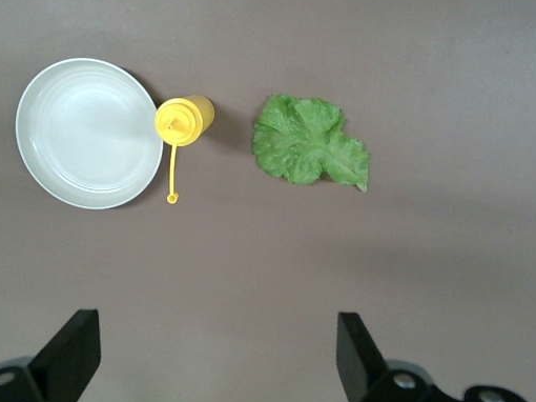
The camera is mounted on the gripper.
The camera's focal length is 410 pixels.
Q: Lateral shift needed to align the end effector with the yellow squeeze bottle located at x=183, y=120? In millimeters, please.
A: Left by 49 millimeters
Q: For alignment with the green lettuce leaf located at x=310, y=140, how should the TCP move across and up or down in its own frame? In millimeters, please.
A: Right by 94 millimeters; up by 60 millimeters
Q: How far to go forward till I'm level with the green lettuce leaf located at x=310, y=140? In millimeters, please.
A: 370 millimeters
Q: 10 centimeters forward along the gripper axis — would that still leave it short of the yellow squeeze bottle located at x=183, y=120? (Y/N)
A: Y
